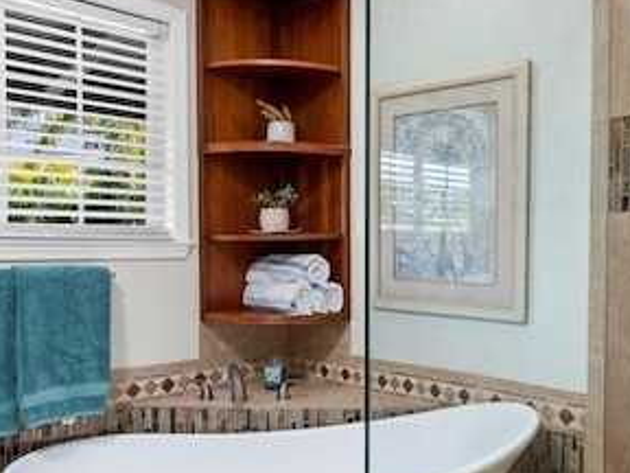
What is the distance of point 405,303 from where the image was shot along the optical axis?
1535 millimetres

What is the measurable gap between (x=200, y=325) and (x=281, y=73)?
1.09 meters

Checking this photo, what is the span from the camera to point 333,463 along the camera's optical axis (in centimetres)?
245

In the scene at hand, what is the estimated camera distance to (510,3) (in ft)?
5.61

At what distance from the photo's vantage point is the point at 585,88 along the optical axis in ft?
6.12

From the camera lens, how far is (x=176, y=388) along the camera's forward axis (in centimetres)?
281

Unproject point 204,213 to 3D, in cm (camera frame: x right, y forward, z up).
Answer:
(-42, 292, 9)

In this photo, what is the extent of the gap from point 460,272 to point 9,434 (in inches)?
63.3

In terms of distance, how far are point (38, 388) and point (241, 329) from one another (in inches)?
33.2

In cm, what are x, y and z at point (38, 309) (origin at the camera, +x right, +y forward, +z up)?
(-87, 242, -24)

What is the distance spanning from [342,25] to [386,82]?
4.75ft

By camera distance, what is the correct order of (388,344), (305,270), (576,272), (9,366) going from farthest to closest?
(305,270), (9,366), (576,272), (388,344)

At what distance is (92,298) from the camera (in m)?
2.54

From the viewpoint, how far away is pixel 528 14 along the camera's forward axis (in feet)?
5.73

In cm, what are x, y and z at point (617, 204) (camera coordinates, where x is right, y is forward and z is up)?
(89, 188, 10)

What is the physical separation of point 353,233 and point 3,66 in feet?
4.33

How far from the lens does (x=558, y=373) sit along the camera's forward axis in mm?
1829

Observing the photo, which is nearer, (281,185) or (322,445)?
(322,445)

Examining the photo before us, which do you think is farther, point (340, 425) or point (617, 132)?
point (340, 425)

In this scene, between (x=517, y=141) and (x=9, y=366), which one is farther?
(x=9, y=366)

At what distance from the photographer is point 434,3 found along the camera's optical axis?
5.00 feet

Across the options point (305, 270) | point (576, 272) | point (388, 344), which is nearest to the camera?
point (388, 344)

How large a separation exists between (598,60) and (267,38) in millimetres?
1585
